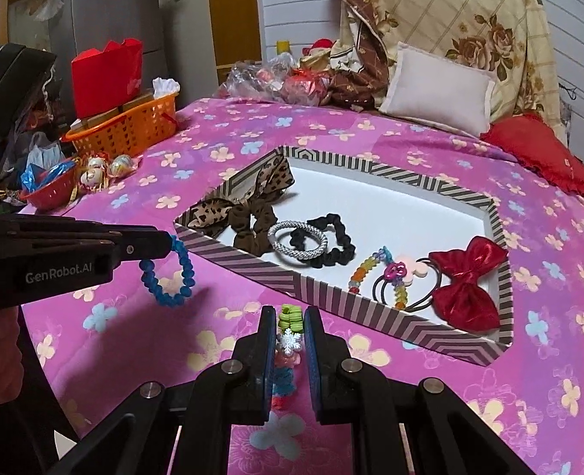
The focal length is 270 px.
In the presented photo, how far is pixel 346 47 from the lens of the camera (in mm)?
890

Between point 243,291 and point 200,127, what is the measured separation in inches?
23.27

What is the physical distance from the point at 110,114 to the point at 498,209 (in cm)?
80.2

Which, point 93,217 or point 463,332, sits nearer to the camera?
point 463,332

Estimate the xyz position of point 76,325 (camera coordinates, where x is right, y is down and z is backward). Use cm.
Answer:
(-22.6, 9.0, -19.9)

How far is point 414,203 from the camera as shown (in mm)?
333

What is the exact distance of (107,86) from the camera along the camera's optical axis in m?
0.43

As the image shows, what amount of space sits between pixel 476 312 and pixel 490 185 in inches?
13.60

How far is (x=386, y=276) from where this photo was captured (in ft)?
0.76

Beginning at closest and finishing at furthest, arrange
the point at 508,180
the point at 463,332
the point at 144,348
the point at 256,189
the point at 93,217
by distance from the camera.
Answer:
the point at 463,332
the point at 144,348
the point at 256,189
the point at 93,217
the point at 508,180

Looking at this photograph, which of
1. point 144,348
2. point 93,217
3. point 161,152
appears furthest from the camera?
point 161,152

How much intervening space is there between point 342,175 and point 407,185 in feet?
0.32

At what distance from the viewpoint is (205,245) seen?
9.77 inches

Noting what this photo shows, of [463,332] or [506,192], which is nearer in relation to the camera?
[463,332]

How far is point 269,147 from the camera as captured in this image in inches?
19.07

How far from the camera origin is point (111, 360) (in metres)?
0.18

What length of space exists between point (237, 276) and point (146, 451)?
0.696 ft

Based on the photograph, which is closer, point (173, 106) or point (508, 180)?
point (508, 180)

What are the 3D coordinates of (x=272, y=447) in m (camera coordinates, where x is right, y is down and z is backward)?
(-0.012, 0.136, -0.133)

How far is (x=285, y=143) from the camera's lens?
0.49 m

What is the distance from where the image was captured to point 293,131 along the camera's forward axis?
577mm

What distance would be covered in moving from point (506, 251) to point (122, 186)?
599 mm

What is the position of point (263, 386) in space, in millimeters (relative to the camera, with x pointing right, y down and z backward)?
(-8, 43, -69)
